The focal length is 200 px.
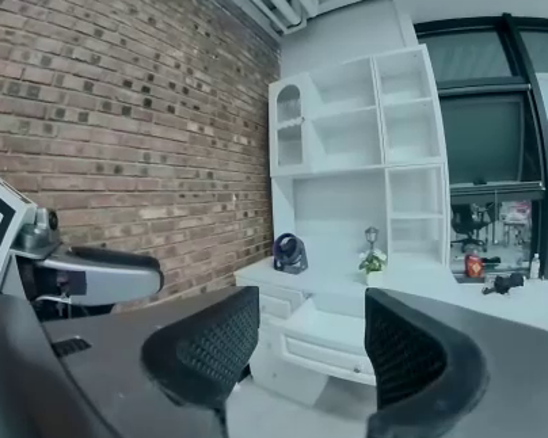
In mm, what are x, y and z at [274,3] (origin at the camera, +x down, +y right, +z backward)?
(-1506, -60, -1004)

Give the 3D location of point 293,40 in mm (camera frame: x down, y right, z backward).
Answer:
(-1606, 124, -1446)

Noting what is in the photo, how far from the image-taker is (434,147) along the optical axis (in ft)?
2.718

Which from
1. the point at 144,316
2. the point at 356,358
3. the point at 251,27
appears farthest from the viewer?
the point at 251,27

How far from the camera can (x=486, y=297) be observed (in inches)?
35.92

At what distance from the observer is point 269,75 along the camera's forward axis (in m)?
1.430

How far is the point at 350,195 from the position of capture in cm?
131.7

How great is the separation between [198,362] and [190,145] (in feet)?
3.496

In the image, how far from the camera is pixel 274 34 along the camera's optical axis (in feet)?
4.765

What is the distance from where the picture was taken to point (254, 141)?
134.8 cm

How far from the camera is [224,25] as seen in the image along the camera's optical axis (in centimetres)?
101.6

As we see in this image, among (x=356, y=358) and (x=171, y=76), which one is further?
(x=171, y=76)

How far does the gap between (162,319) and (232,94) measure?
1365 mm

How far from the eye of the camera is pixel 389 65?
86.5 centimetres

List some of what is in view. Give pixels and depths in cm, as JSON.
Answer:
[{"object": "drawer", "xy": [328, 341], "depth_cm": 54.3}]

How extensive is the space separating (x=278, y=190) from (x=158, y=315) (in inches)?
51.60

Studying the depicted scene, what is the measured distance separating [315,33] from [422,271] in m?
1.958

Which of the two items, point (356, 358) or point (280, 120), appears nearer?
point (356, 358)
